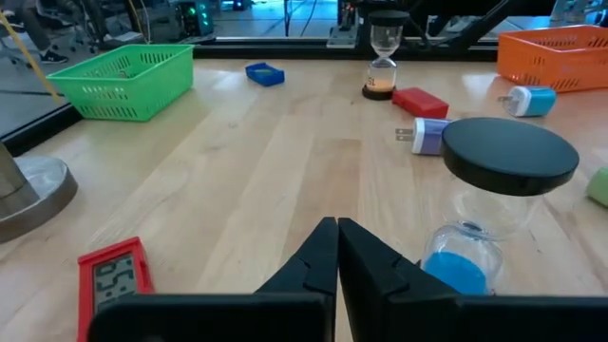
If someone said the blue hourglass at (494, 190) is farther from the camera than the red timer at (115, 280), would they be right or wrong?
A. wrong B. right
A.
If this photo were flipped vertically, top to bottom, would the red timer at (115, 280) be on the left or right side of the blue hourglass at (494, 190)?
A. left B. right
A.
Starting your eye at the red timer at (115, 280) in the image and moving it to the blue hourglass at (494, 190), does your gaze move right or left?
A. left B. right
B.
